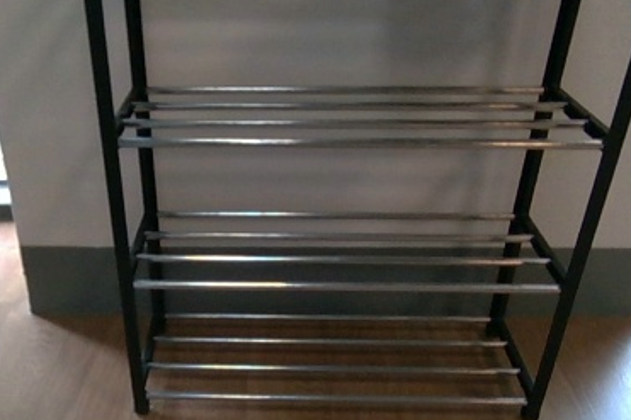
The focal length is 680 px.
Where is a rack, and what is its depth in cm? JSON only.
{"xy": [184, 346], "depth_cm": 95.8}
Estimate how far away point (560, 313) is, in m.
0.76
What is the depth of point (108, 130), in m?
0.66
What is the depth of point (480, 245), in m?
0.98
